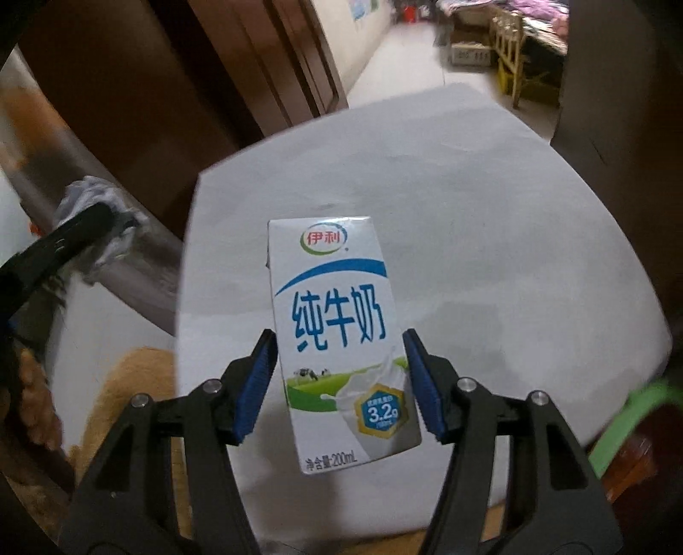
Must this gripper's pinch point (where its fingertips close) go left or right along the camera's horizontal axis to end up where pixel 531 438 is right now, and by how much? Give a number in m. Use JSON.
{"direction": "right", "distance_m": 0.056}

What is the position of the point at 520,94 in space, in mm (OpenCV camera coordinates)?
(993, -949, 931)

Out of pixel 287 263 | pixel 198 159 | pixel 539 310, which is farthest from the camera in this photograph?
pixel 198 159

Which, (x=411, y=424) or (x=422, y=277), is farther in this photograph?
(x=422, y=277)

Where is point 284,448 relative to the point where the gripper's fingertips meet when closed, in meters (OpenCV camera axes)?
(-0.047, 0.116, 0.051)

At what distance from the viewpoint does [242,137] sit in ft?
1.772

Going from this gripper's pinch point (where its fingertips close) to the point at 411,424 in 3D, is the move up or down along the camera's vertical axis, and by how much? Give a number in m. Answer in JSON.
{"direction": "down", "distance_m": 0.028}

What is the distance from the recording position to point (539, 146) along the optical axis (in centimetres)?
25.6

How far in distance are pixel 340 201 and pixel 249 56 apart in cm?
50.3

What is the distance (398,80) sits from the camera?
4.416 ft

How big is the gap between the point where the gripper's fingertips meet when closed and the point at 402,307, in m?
0.102

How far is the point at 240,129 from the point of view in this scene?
0.519m

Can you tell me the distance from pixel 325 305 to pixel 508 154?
1.040 ft

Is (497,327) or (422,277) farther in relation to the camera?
(422,277)

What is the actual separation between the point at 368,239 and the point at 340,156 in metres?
0.257

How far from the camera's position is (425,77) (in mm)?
1298

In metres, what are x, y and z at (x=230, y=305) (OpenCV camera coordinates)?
(-0.120, 0.040, 0.269)

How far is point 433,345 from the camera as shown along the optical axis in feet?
0.634

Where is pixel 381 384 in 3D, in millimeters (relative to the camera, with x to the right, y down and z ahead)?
(17, 46, 97)

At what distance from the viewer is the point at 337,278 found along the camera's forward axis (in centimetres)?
11.4

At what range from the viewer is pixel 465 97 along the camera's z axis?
348mm

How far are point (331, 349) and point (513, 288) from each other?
0.594ft

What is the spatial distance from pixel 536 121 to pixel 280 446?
1513mm

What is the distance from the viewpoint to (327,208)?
295 mm

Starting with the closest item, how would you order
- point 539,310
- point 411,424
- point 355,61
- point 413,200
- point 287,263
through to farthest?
1. point 411,424
2. point 287,263
3. point 539,310
4. point 413,200
5. point 355,61

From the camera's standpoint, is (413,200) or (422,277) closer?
(422,277)

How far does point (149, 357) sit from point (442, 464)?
1.091ft
